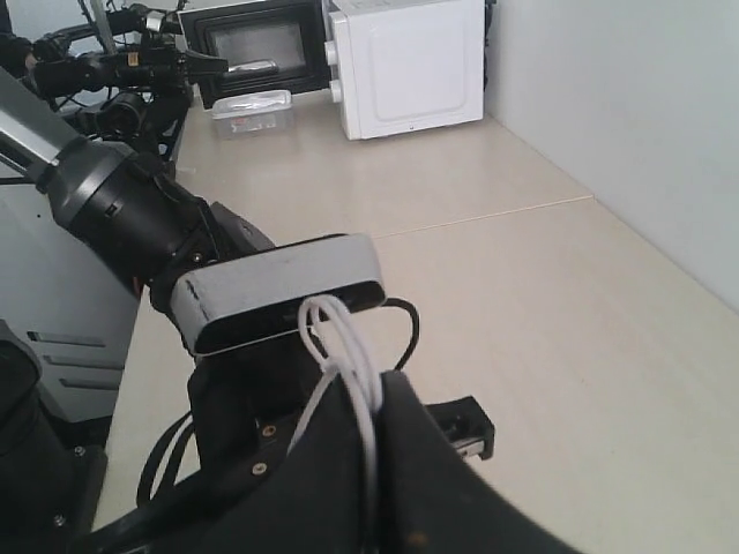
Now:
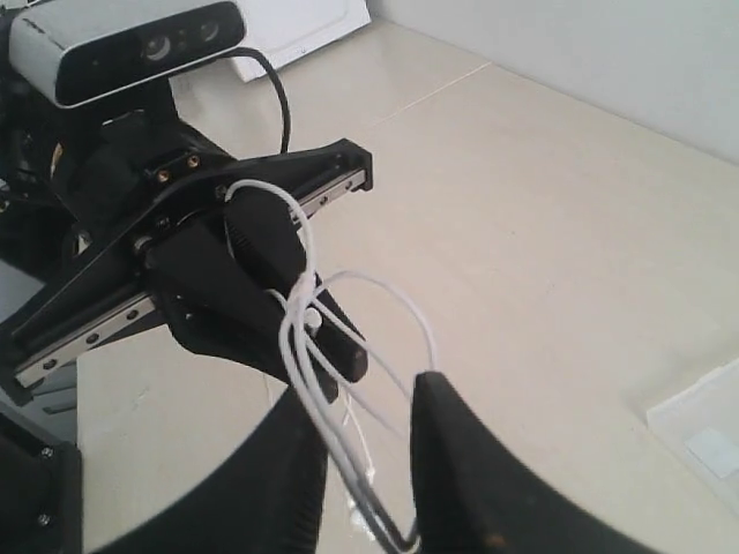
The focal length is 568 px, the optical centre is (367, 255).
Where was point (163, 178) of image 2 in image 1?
moved
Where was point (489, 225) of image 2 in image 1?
[556, 362]
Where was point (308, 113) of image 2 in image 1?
[402, 189]
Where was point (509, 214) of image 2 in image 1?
[580, 357]
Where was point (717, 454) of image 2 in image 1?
out of view
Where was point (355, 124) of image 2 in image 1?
[444, 213]
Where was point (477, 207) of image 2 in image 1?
[548, 338]
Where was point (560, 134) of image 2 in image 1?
[647, 291]
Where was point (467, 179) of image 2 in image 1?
[543, 306]
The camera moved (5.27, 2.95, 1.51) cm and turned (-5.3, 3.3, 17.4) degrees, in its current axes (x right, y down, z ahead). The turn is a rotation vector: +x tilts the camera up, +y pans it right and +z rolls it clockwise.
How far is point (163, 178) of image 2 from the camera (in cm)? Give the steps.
In image 1: it moved, so can't triangulate
Depth by eye ≈ 20.9 cm
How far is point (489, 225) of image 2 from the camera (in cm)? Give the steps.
In image 1: (556, 362)
Lens distortion: small
Without the rotation = (556, 362) rotated by (5.3, -3.3, -17.4) degrees = (534, 253)
Disparity in x = 534 - 489 = 45 px
Pixels from centre = 534 - 367 = 167 px
Depth = (focal length · move right - pixels from centre · move ahead) / disparity = (568 · 5.27 - 167 · 1.51) / 45 = (2993.36 - 252.17) / 45 = 2741.19 / 45 = 60.9 cm
